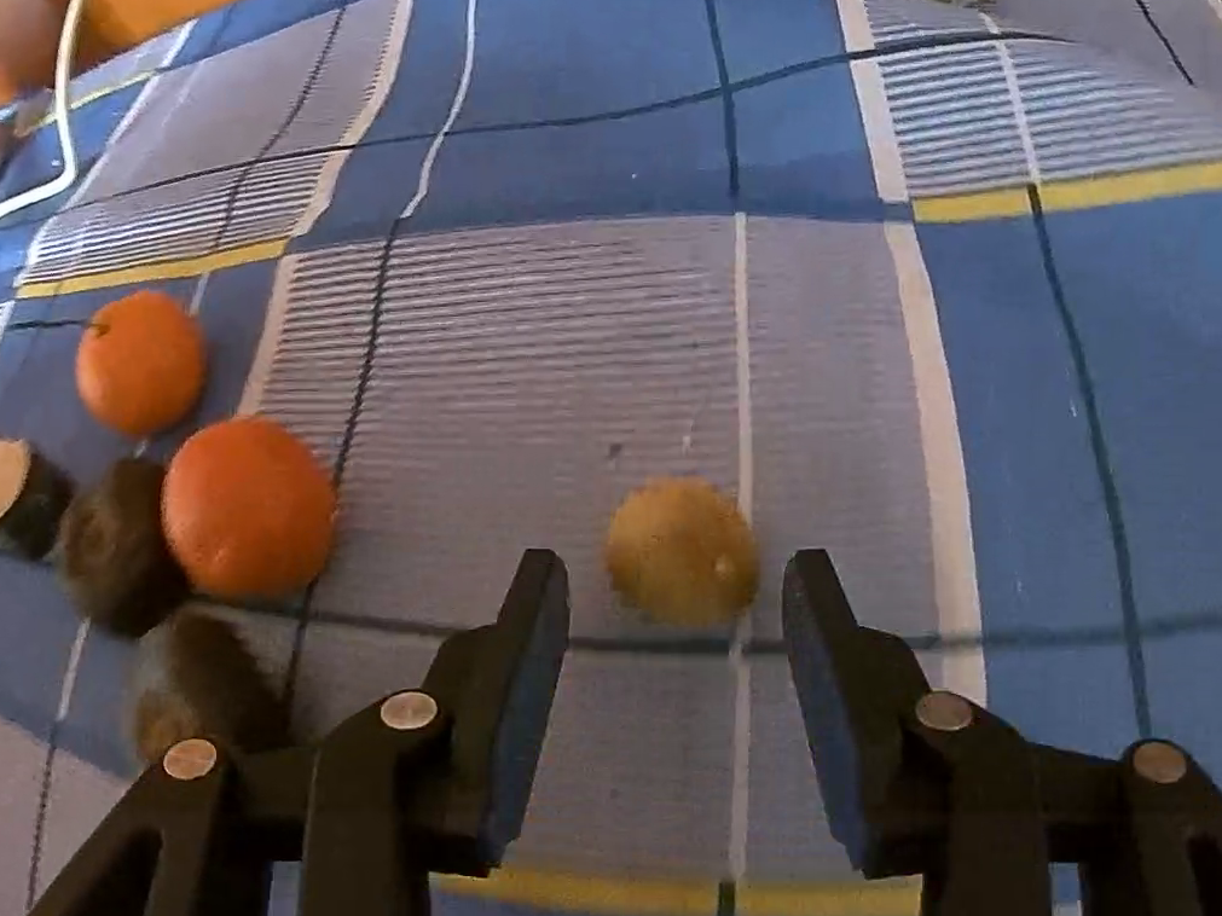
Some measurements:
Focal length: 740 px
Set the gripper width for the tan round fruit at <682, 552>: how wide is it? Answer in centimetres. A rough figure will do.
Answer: 3 cm.
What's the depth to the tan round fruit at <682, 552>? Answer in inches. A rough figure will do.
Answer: 5 in.
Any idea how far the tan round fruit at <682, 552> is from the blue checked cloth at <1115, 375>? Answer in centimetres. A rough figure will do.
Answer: 10 cm.
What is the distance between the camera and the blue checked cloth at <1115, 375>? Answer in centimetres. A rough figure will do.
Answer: 14 cm.
